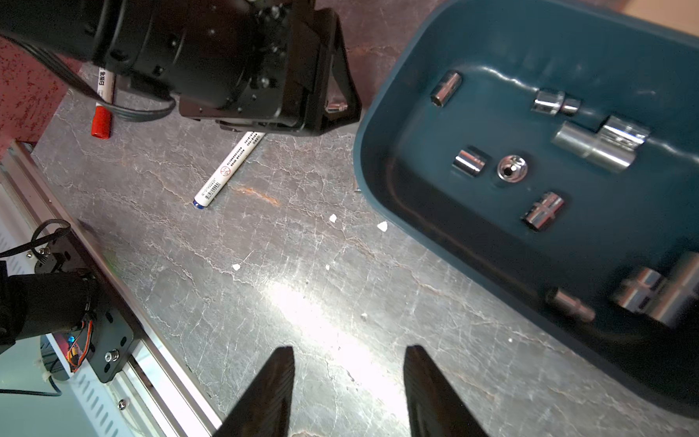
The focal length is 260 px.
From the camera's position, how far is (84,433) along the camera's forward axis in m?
0.30

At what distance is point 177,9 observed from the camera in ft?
0.35

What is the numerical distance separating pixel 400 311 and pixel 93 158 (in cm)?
45.0

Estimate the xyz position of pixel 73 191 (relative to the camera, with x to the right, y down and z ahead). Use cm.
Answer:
(-39.0, -3.6, 36.4)

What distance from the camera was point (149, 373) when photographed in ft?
0.95

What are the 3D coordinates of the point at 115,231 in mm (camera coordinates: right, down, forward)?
(-299, 15, 332)

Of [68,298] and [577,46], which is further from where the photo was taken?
[68,298]

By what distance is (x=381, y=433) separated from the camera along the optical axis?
0.22m

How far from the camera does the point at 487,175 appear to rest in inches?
8.74

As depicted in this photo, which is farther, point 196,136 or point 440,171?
point 196,136

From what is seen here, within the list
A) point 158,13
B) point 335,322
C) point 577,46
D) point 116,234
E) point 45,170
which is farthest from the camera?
point 45,170

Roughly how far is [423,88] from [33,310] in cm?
43.4

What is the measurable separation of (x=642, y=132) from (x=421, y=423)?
9.39 inches

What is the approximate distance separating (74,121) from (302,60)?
1.519 ft

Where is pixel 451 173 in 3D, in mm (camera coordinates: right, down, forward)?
(88, -36, 230)

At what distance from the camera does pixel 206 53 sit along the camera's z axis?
4.83 inches

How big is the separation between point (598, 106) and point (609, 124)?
0.02m

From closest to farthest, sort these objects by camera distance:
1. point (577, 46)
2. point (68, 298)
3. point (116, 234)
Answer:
point (577, 46) → point (68, 298) → point (116, 234)

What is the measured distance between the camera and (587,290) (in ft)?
0.64

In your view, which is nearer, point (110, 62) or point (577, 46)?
point (110, 62)

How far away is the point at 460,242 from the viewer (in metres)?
0.22

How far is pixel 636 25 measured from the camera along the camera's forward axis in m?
0.15

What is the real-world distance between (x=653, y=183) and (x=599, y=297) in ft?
0.28
